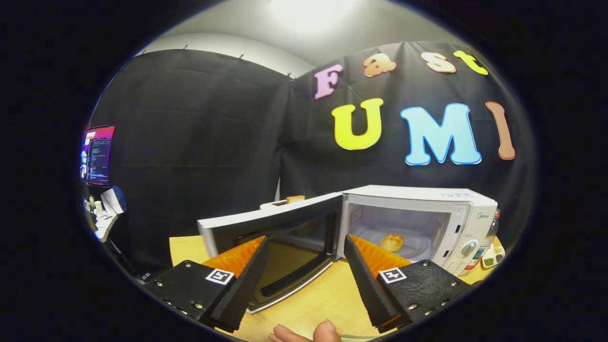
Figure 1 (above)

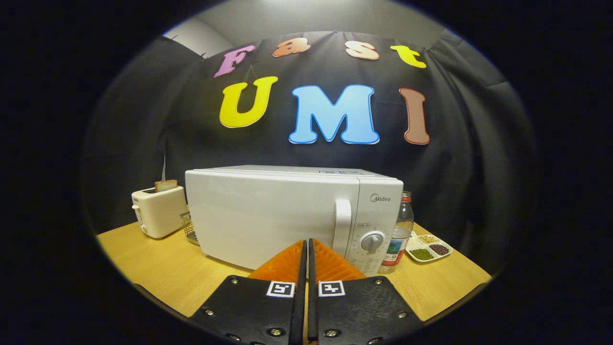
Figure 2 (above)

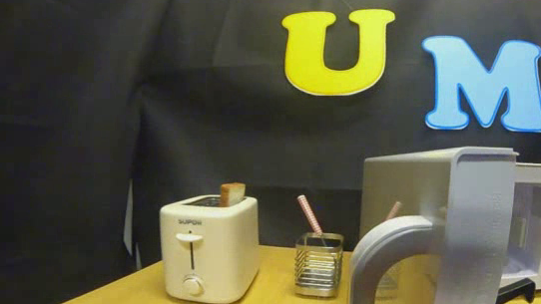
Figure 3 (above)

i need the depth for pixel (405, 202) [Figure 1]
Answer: 275 millimetres
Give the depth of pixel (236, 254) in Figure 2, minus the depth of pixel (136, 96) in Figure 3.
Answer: -713 millimetres
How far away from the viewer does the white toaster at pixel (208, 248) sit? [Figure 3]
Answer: 447 millimetres
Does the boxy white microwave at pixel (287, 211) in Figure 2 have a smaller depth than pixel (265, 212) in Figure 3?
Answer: yes
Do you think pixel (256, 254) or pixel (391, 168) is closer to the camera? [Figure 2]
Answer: pixel (256, 254)
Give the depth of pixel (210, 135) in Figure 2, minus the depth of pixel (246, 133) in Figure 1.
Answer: -325 millimetres
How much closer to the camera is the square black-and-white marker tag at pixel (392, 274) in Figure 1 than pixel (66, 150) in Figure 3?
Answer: 672 millimetres
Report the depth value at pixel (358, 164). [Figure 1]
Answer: 738 millimetres
